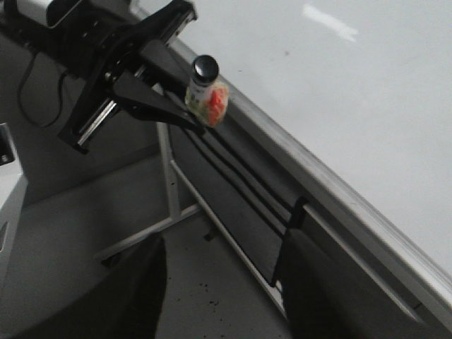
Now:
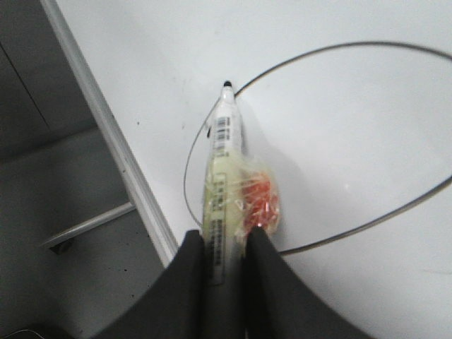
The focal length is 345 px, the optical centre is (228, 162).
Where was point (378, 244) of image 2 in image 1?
[385, 64]
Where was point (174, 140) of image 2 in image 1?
[269, 68]
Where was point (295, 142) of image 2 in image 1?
[341, 39]
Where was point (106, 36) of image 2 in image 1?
[215, 30]
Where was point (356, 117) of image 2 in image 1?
[367, 18]
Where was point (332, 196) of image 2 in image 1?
[362, 54]
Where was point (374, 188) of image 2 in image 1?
[380, 42]
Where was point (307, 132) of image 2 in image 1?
[346, 32]
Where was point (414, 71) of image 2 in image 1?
out of view
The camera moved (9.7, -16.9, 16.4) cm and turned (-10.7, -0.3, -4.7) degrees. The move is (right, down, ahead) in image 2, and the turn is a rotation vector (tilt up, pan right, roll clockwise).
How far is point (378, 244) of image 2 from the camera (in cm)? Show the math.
Same point in image 1: (385, 64)
Lens distortion: small
With the camera's turn undone = (385, 64) rotated by (10.7, 0.3, 4.7) degrees = (409, 4)
Disparity in y = 4 − 244 = -240 px
Pixels from centre = 4 − 162 = -158 px
Depth = (focal length × move down − pixels from centre × move ahead) / disparity = (345 × (-16.9) − (-158) × 16.4) / (-240) = (-5830.5 − (-2591.2)) / (-240) = -3239.3 / (-240) = 13.5 cm
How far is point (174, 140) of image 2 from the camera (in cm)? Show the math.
Same point in image 1: (269, 68)
Lens distortion: small
With the camera's turn undone = (269, 68) rotated by (10.7, 0.3, 4.7) degrees = (285, -2)
Disparity in y = -2 − 140 = -142 px
Pixels from centre = -2 − 162 = -164 px
Depth = (focal length × move down − pixels from centre × move ahead) / disparity = (345 × (-16.9) − (-164) × 16.4) / (-142) = (-5830.5 − (-2689.6)) / (-142) = -3140.9 / (-142) = 22.1 cm
